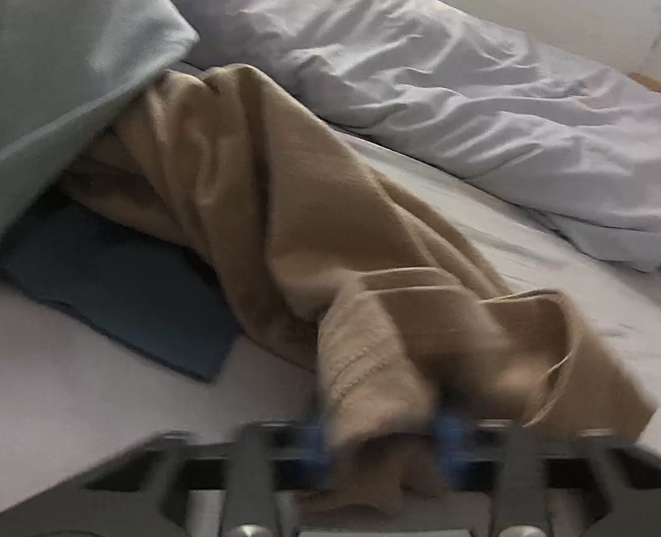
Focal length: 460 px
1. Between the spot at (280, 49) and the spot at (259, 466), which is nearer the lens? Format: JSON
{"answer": "spot at (259, 466)"}
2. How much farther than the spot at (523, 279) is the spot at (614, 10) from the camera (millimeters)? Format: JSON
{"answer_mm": 711}
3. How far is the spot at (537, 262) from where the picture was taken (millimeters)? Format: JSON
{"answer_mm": 432}
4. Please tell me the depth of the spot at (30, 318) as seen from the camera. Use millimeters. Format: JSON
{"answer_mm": 157}
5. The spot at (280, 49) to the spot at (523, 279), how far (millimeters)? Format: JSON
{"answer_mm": 400}
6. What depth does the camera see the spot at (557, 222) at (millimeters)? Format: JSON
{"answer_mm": 548}
